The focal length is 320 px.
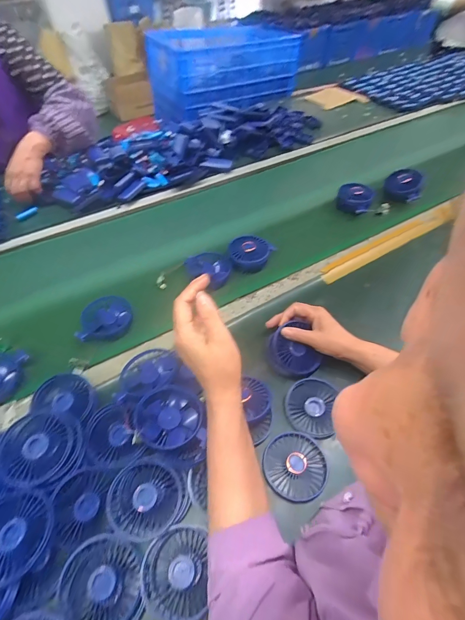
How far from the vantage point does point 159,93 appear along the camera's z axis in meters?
1.524

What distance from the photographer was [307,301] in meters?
0.631

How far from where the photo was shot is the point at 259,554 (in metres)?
0.332

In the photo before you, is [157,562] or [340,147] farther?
[340,147]

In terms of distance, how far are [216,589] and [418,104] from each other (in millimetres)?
1566

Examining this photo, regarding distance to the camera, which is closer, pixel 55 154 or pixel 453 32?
pixel 55 154

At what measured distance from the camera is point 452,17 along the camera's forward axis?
163.9 cm

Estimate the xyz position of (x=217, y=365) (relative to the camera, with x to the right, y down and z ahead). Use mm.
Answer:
(-16, 59, 345)

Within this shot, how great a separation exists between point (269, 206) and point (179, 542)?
82.5cm

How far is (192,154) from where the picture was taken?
2.950ft

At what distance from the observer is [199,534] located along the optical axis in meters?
0.389

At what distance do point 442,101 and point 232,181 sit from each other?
3.194ft

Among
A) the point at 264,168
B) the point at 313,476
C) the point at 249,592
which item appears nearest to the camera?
the point at 249,592

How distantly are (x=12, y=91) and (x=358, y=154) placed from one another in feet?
3.341

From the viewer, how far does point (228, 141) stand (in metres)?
1.010

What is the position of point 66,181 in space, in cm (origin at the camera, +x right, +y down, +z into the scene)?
(-43.3, -33.9, 83.0)

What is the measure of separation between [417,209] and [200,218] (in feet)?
1.795

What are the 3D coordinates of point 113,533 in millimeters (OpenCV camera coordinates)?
(-136, 256, 367)

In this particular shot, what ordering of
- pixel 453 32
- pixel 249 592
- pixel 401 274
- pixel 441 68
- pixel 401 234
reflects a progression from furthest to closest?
pixel 453 32
pixel 441 68
pixel 401 234
pixel 401 274
pixel 249 592

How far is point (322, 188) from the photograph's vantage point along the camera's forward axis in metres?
1.025

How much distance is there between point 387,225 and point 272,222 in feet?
0.989

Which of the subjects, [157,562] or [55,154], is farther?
[55,154]

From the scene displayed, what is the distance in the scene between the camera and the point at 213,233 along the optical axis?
0.875 metres
